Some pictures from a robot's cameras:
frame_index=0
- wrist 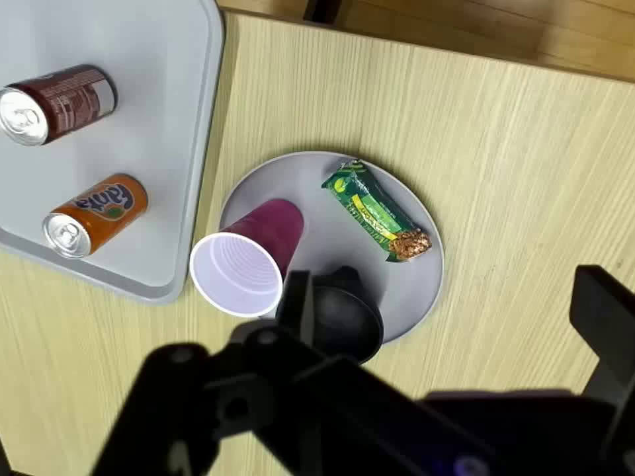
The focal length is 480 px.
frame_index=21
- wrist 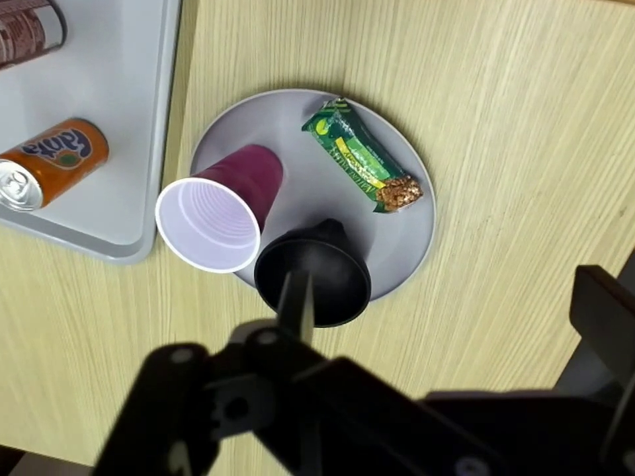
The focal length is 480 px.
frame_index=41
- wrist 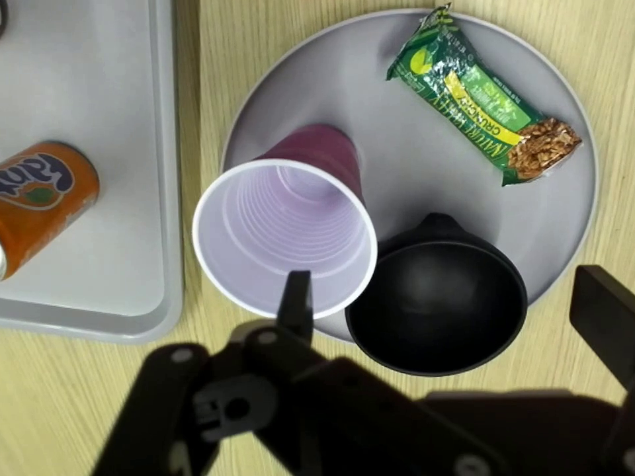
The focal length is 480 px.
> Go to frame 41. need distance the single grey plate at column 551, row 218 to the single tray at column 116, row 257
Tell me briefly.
They're about 342mm apart.
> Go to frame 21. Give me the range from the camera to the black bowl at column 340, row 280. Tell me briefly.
About 533mm.
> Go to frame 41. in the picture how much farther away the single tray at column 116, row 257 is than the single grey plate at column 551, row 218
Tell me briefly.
Approximately 64mm.
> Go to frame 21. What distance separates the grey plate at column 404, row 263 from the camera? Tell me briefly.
528mm or so.
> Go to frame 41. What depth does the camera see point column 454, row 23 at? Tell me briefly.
About 273mm.
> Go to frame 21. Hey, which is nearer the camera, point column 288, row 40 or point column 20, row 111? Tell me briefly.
It looks like point column 288, row 40 is nearer.
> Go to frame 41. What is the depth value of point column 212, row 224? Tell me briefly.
The depth is 257mm.
